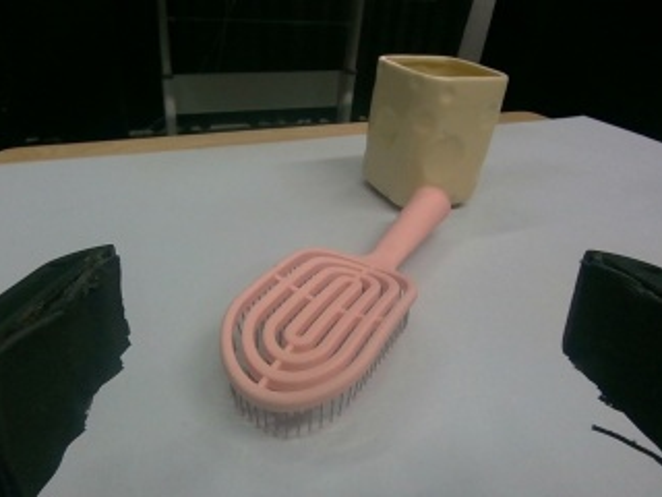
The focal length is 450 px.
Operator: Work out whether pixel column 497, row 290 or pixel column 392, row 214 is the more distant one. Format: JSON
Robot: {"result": "pixel column 392, row 214"}
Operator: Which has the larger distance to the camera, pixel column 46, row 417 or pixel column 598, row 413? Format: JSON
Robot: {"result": "pixel column 598, row 413"}
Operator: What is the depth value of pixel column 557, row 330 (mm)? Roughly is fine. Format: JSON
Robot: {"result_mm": 278}
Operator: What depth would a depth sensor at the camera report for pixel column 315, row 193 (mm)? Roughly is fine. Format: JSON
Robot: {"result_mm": 399}
